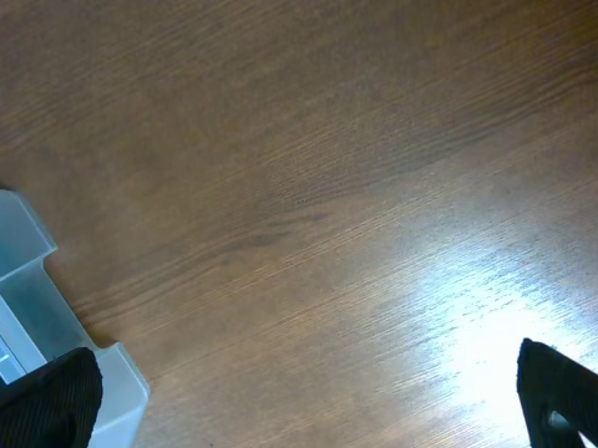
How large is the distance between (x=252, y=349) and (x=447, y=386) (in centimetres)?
19.6

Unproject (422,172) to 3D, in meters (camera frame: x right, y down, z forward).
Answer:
(0.112, -0.047, 0.367)

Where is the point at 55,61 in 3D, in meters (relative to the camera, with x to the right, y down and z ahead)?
(-0.210, -0.140, 0.341)

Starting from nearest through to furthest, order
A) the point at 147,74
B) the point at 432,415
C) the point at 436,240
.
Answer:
the point at 147,74
the point at 436,240
the point at 432,415

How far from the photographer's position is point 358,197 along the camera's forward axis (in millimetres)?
368

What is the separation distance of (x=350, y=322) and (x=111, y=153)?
26.8 cm

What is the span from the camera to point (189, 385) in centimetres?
38.9

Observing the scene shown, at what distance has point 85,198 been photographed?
35.9 centimetres

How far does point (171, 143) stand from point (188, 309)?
0.153 m

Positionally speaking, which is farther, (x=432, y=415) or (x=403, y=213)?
(x=432, y=415)

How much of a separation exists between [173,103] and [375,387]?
32.6cm

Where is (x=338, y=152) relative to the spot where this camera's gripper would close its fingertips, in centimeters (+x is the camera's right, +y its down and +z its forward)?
(3.7, -9.8, 26.6)

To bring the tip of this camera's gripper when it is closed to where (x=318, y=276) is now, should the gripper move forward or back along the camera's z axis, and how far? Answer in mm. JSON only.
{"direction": "forward", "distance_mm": 282}

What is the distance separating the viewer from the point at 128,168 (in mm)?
356

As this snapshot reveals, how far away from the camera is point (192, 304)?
14.84 inches

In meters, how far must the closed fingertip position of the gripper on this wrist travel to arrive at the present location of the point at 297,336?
0.300

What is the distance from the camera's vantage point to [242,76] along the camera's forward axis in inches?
13.70

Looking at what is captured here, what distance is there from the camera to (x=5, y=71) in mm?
340

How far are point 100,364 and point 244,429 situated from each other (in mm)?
153

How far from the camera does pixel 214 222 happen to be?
366 mm

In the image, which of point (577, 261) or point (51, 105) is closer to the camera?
point (51, 105)

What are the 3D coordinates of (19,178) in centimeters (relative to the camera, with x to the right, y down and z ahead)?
(-25.0, -4.1, 35.4)

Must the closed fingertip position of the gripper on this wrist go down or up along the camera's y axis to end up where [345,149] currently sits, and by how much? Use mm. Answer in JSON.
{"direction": "up", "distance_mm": 100}

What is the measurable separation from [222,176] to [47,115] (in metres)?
0.161

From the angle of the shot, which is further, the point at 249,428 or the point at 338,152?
the point at 249,428

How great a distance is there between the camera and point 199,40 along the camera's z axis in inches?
13.49

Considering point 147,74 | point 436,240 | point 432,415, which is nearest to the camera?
point 147,74
